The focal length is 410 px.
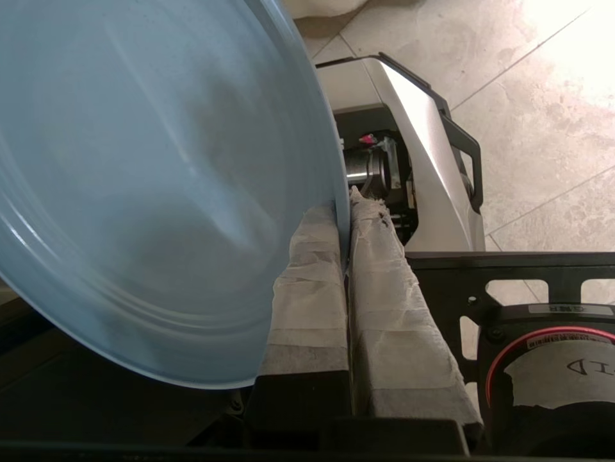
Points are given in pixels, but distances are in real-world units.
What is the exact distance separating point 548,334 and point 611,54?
0.94m

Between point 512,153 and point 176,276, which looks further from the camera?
point 512,153

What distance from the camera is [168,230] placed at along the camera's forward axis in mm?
209

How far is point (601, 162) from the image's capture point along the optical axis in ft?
3.12

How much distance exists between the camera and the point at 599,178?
96.4 cm

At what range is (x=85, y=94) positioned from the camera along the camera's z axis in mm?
184

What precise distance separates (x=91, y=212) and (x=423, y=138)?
72.0 cm

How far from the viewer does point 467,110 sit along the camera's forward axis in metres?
1.00

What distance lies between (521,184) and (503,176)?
4.6cm

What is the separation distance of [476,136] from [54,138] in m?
1.00

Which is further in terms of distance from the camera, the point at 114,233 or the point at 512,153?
the point at 512,153

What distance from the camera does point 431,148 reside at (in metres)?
0.83

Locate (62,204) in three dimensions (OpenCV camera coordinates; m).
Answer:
(-0.122, -0.013, 0.205)

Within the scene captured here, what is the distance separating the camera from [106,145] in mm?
196

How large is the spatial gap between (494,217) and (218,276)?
1028mm

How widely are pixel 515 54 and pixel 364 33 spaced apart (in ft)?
1.16

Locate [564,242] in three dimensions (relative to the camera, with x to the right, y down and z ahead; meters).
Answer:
(0.651, 0.029, 1.034)

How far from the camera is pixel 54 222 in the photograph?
0.676 ft

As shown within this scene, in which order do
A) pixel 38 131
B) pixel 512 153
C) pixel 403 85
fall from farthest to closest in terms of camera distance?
pixel 512 153 > pixel 403 85 > pixel 38 131

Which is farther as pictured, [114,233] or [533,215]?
[533,215]

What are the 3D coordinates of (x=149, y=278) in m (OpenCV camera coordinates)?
(-0.082, 0.025, 0.214)

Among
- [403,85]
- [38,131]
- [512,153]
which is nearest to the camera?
[38,131]

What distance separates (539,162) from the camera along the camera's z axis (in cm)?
99.5
